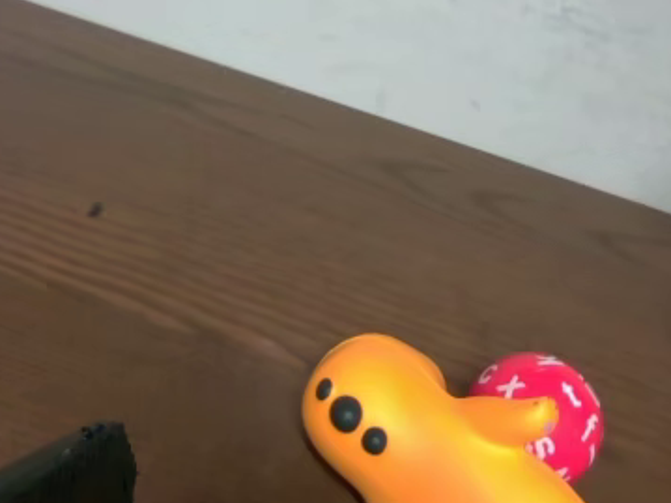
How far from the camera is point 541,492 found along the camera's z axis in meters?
0.215

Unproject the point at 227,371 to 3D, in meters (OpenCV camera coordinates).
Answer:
(-0.052, 0.059, 0.308)

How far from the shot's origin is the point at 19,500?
77 mm

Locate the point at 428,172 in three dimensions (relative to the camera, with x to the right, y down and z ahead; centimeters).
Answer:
(8.3, -6.9, 53.1)

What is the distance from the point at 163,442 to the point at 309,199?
0.224 m

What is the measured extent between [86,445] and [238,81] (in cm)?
53.2

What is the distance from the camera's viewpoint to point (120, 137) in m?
0.459

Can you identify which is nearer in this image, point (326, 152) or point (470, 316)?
point (470, 316)

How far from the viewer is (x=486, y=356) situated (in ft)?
1.170

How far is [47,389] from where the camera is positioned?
279 millimetres

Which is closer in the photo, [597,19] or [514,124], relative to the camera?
[597,19]

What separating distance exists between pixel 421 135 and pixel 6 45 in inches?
14.34

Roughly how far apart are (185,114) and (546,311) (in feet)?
1.062

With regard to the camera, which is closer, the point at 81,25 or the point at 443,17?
the point at 443,17

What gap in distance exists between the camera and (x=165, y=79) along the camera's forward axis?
21.68 inches

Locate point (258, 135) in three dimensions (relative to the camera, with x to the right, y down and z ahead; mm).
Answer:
(-61, -96, 510)

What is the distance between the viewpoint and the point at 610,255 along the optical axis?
0.491 metres

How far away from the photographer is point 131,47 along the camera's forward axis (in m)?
0.587

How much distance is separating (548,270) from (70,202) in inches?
12.99

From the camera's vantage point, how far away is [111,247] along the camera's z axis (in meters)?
0.361

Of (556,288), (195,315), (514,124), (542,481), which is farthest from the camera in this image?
(514,124)

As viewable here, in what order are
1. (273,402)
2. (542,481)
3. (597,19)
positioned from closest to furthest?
1. (542,481)
2. (273,402)
3. (597,19)

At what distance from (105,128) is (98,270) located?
0.527ft
